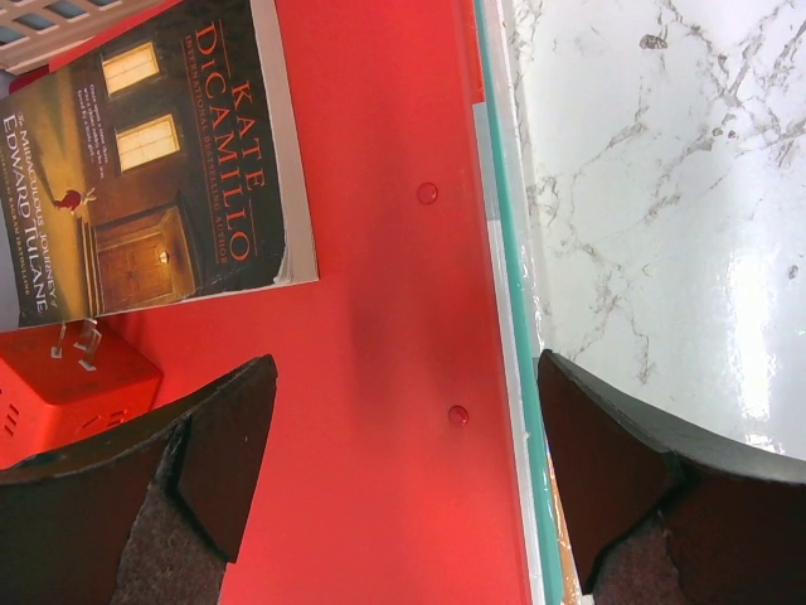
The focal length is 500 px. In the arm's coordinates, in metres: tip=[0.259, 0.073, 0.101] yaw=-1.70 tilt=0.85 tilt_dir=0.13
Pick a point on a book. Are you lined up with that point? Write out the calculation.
Book: pixel (153, 188)
Where the gripper would land, going straight down: (439, 344)
Offset right in the image ≈ -0.137 m
Offset up in the image ≈ 0.069 m
Image right, in the arm's axes = (cos(yaw), sin(yaw)) = (cos(-1.70), sin(-1.70)) = (-0.129, -0.992)
Image up, in the arm's axes = (-sin(yaw), cos(yaw)) = (0.992, -0.129)
Move = offset right * image right + offset up * image up = -0.137 * (-0.129, -0.992) + 0.069 * (0.992, -0.129) = (0.086, 0.127) m
New position = tip + move = (0.259, 0.073) + (0.086, 0.127) = (0.345, 0.200) m
Distance to move = sqrt(0.086^2 + 0.127^2) = 0.153 m
Lined up (within 0.02 m)? 0.153 >= 0.02, so no
